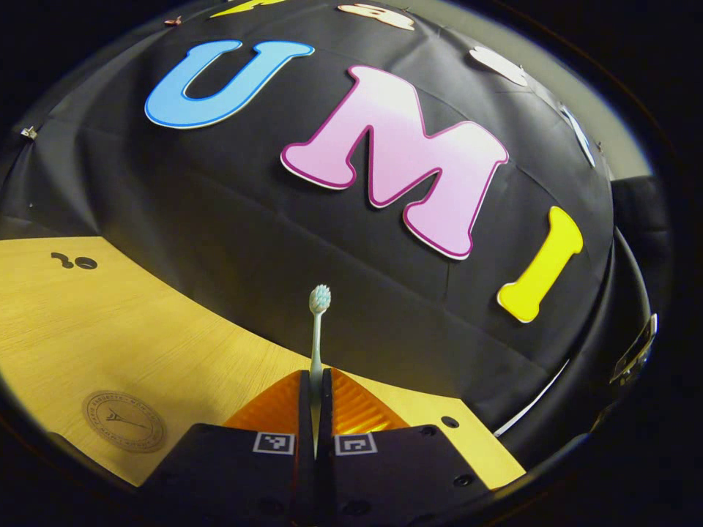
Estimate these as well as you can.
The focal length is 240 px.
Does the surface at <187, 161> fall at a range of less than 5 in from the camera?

no

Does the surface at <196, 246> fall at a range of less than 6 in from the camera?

no

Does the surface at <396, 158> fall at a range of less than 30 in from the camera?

yes

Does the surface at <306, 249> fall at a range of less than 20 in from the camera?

yes

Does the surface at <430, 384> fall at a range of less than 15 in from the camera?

no

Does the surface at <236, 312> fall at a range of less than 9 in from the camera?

no

